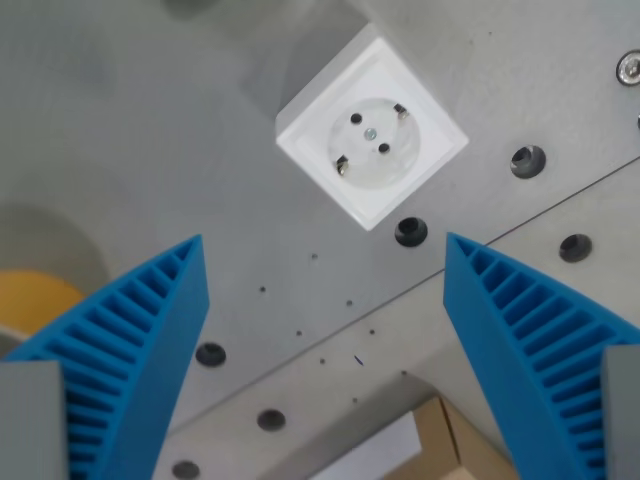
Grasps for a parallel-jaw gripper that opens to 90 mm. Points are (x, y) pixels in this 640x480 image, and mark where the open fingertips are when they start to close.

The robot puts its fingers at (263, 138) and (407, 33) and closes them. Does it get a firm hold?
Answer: Yes

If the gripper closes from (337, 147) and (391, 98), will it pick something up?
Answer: No

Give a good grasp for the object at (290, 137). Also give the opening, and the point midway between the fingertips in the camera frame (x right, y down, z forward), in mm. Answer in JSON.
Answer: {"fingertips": [[302, 185], [437, 62]], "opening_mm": 85, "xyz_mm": [21, -57, 286]}

